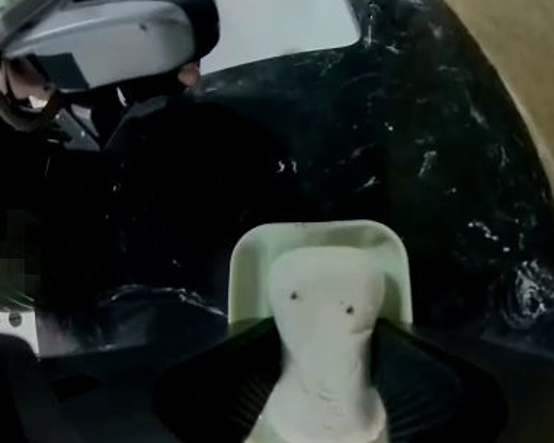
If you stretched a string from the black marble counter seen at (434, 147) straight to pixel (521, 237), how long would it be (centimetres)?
Approximately 7.7 cm.
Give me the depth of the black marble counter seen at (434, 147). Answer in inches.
Roughly 4.1 in from the viewpoint.
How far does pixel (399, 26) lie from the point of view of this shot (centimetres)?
It's 13.4 cm away.
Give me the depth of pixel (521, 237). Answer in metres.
It's about 0.078 m away.
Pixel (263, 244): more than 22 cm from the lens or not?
no
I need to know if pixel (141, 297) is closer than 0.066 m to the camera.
no
